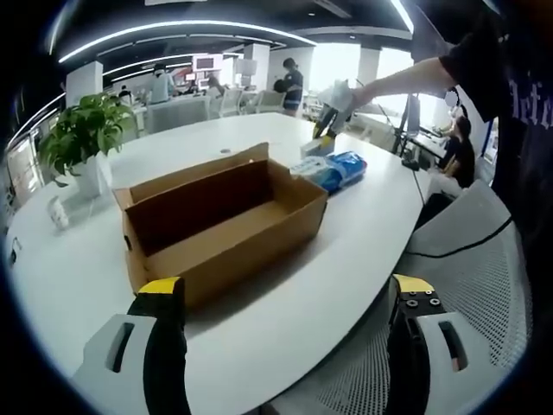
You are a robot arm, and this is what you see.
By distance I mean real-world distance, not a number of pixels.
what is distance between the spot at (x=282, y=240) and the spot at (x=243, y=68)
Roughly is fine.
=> 416 centimeters
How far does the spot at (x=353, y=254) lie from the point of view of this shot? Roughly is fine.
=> 30 centimeters
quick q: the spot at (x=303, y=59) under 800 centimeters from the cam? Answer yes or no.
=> yes
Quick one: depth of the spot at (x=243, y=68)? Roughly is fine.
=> 310 centimeters
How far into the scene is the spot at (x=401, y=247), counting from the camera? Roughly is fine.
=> 31 centimeters
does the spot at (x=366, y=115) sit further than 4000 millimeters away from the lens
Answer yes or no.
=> no
